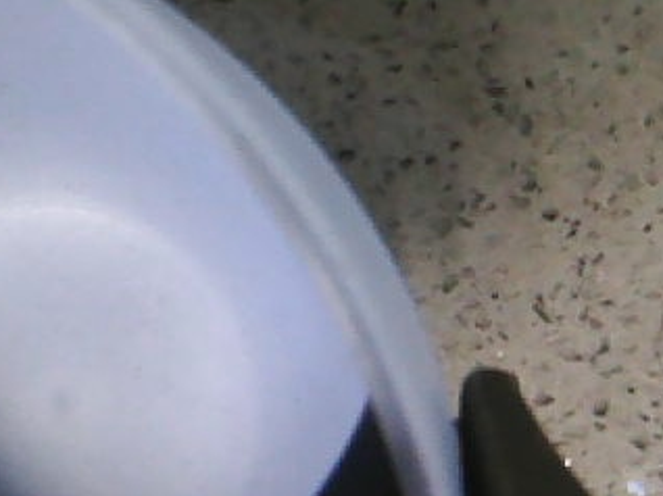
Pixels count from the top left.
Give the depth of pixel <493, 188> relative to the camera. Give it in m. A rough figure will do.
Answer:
Approximately 0.16m.
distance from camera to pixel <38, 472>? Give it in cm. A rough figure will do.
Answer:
Approximately 16cm.
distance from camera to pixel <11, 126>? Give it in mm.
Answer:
Approximately 139mm.
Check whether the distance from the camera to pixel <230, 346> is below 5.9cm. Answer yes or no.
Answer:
No.
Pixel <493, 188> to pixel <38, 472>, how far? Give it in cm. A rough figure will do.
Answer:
Approximately 8cm.
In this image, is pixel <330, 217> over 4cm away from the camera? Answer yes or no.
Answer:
Yes.
